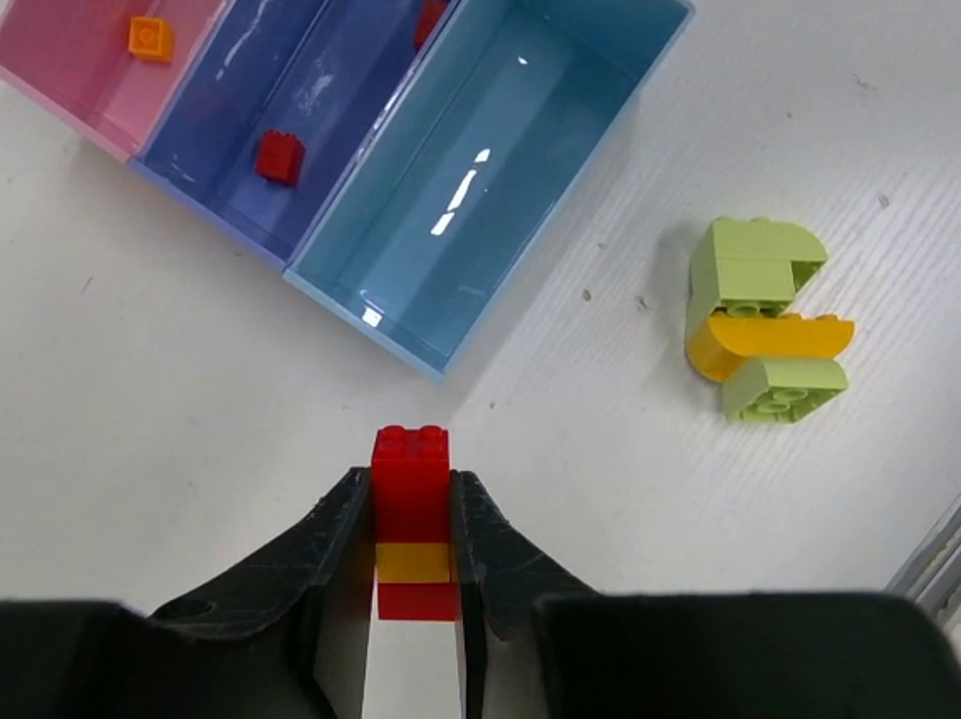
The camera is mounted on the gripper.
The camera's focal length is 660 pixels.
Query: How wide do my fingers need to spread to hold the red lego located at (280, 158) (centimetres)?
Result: 1.9 centimetres
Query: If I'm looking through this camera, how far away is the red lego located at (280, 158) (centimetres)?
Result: 30.4 centimetres
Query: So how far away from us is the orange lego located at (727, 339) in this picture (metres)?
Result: 0.285 metres
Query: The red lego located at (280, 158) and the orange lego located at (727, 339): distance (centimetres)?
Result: 21.8 centimetres
